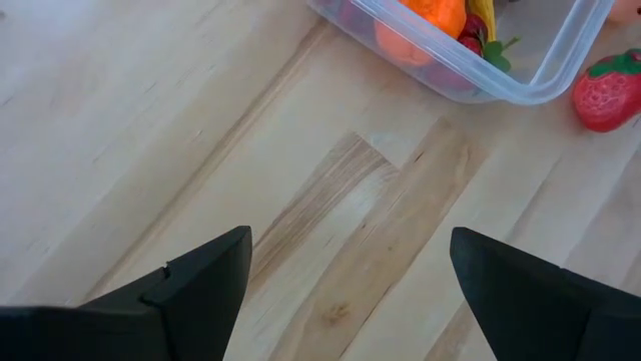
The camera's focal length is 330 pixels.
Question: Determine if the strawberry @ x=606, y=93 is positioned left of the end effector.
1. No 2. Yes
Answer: 1.

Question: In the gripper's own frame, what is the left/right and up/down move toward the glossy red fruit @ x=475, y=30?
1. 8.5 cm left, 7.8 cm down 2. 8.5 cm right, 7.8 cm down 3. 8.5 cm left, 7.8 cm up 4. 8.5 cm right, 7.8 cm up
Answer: 4.

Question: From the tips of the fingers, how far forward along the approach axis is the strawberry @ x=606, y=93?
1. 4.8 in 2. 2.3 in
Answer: 1.

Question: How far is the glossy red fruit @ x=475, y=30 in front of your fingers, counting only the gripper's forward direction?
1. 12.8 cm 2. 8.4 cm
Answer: 1.

